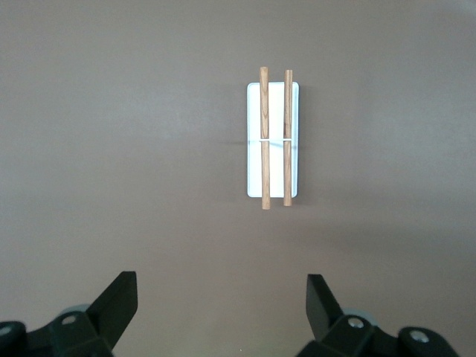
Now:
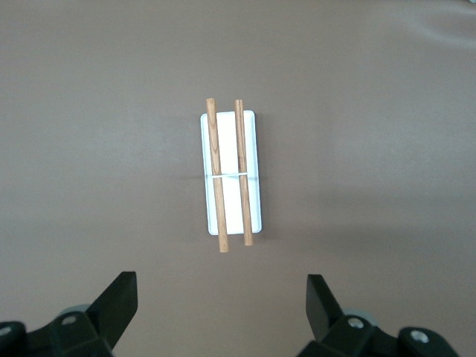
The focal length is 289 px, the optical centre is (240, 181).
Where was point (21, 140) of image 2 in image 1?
[82, 99]
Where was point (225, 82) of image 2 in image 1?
[273, 54]
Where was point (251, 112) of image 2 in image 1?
[296, 84]
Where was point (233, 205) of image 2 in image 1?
[273, 170]
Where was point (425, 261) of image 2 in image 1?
[450, 236]
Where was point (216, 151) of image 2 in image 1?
[266, 116]
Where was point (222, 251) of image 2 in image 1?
[264, 207]
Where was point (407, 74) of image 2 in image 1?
[454, 53]
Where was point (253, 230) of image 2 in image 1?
[291, 194]
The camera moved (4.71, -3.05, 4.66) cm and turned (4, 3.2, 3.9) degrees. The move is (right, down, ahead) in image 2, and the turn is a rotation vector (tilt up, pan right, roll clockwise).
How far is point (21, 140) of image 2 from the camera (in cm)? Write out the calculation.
Same point in image 1: (82, 99)
Lens distortion: small
Corrected for the turn = (82, 99) rotated by (-4, -3.2, -3.9) degrees = (58, 130)
Disparity in x = 58 - 21 = 37 px
Pixels from centre = 58 - 240 = -182 px
Depth = (focal length * move right - pixels from centre * move ahead) / disparity = (289 * 4.71 - (-182) * 4.66) / 37 = (1361.19 - (-848.12)) / 37 = 2209.31 / 37 = 59.7 cm
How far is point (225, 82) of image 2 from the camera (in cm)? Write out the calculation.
Same point in image 1: (273, 54)
Lens distortion: small
Corrected for the turn = (273, 54) rotated by (-4, -3.2, -3.9) degrees = (248, 76)
Disparity in x = 248 - 225 = 23 px
Pixels from centre = 248 - 240 = 8 px
Depth = (focal length * move right - pixels from centre * move ahead) / disparity = (289 * 4.71 - 8 * 4.66) / 23 = (1361.19 - 37.28) / 23 = 1323.91 / 23 = 57.6 cm
